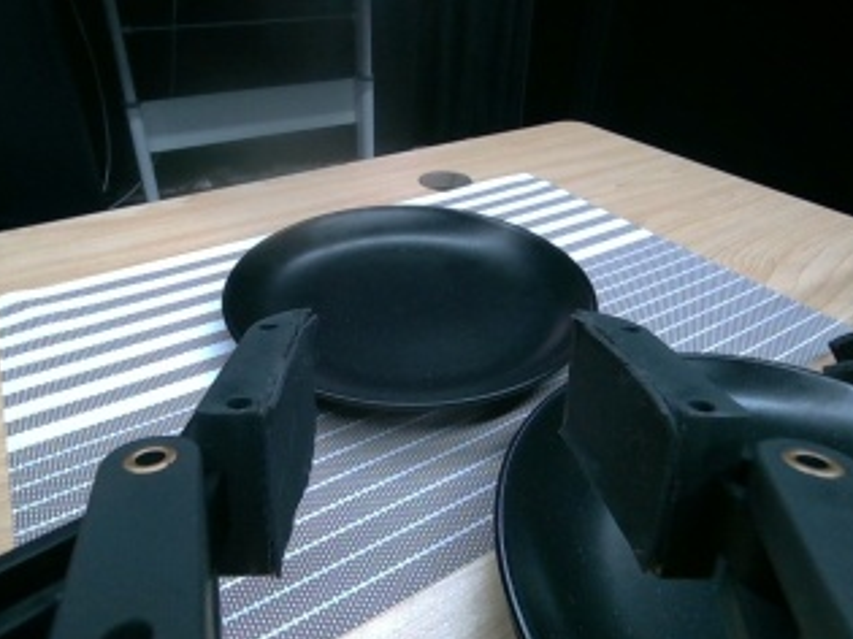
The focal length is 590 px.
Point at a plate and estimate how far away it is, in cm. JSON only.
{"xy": [442, 293], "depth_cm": 36.7}
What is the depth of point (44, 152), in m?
1.471
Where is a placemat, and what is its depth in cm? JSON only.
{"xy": [115, 345], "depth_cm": 33.5}
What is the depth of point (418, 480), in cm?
25.9
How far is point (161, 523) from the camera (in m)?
0.058
